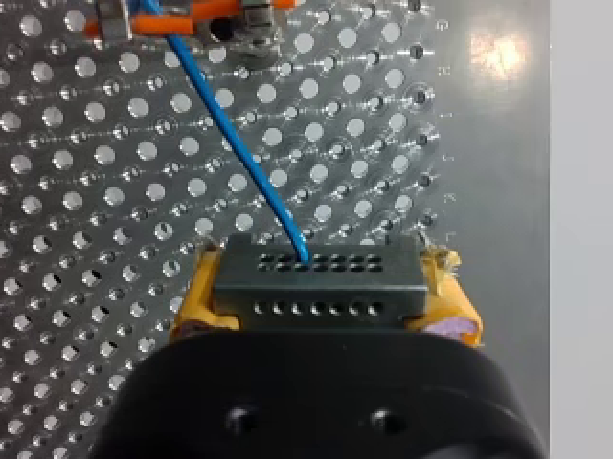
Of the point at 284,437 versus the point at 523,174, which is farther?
the point at 523,174

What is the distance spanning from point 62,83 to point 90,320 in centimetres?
12.0

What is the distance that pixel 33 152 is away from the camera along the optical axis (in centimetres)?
27.8

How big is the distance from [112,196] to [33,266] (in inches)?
2.29

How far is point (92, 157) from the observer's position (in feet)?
0.916

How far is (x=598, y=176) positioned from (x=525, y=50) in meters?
0.076

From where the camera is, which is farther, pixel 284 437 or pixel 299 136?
pixel 299 136

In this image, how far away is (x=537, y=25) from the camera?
0.264 meters

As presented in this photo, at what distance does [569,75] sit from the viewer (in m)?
0.274

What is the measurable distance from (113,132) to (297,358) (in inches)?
8.77

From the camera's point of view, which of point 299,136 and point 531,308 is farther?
point 531,308

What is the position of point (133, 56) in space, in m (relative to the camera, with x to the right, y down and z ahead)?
(-0.079, -0.079, 0.266)

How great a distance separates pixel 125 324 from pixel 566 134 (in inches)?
9.62

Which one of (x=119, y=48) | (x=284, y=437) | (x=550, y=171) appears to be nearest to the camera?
(x=284, y=437)

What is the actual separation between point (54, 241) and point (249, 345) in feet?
0.777

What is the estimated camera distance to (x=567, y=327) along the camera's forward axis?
12.25 inches

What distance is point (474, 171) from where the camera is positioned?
11.11 inches

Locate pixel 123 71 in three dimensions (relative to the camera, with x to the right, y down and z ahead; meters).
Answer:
(-0.084, -0.073, 0.269)

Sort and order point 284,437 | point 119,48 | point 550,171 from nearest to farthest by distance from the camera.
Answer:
point 284,437 < point 119,48 < point 550,171

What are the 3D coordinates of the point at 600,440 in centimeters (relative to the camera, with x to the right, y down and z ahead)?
(17.2, 12.4, 33.2)

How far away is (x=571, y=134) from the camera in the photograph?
0.282 metres

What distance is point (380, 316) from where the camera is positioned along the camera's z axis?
121 millimetres

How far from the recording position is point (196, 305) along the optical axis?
120 mm
